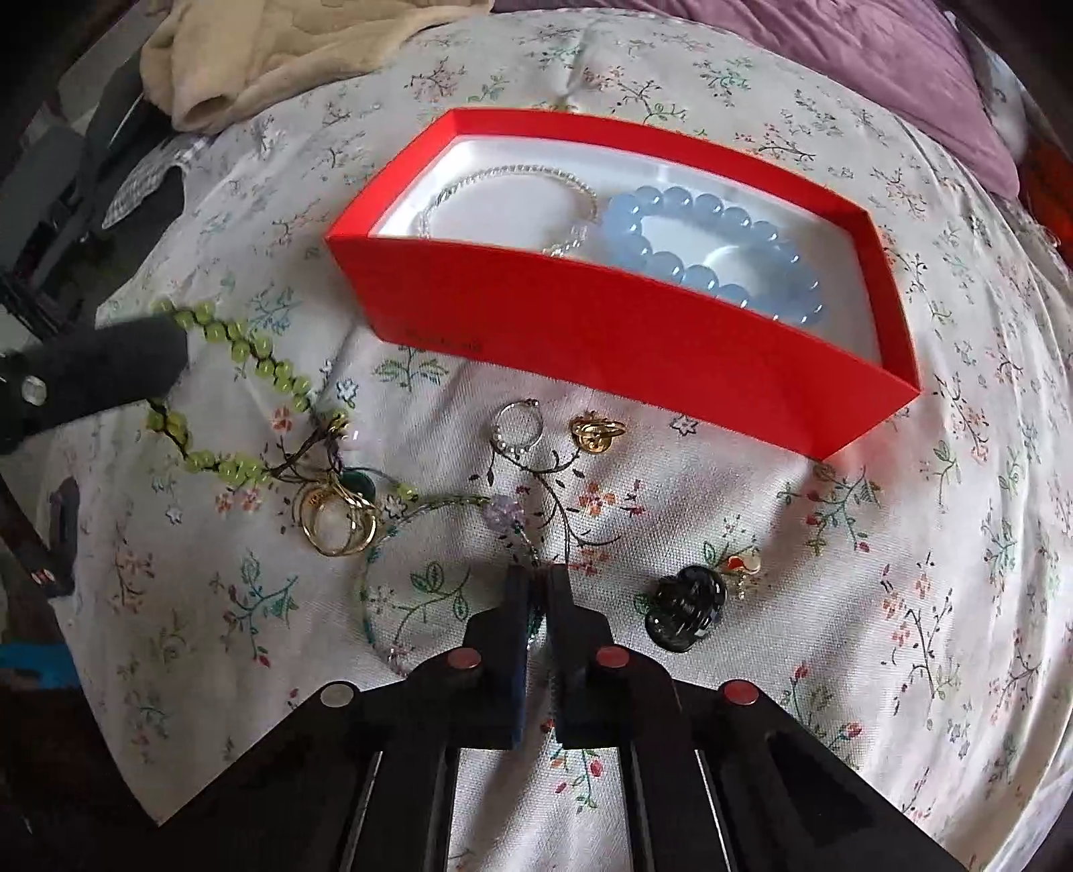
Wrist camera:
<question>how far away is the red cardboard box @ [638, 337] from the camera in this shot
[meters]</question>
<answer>0.105 meters</answer>
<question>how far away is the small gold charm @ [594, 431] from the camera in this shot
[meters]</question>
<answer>0.133 meters</answer>
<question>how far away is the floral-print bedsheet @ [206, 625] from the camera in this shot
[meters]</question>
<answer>0.113 meters</answer>
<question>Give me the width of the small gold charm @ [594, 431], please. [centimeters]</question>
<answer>1.4 centimeters</answer>
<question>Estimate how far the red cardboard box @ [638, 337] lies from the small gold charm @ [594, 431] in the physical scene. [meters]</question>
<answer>0.037 meters</answer>
